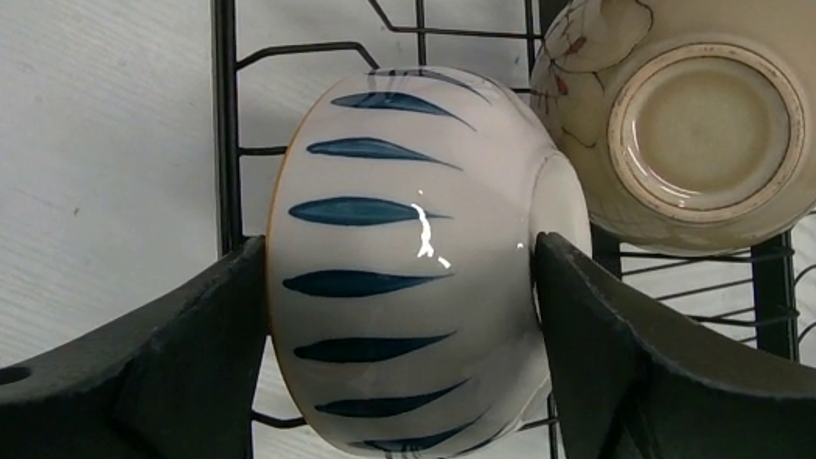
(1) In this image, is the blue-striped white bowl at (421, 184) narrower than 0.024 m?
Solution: No.
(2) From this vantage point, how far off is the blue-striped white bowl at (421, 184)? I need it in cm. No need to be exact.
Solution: Roughly 13 cm from the viewpoint.
